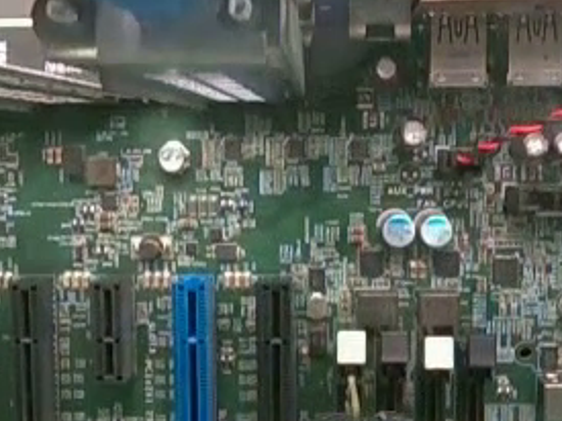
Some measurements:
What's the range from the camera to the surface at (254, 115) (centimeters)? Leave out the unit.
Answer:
20.4
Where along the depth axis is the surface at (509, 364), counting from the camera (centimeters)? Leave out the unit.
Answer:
20.6
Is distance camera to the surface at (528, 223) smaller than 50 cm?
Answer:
yep
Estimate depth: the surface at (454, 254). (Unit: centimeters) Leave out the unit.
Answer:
20.4
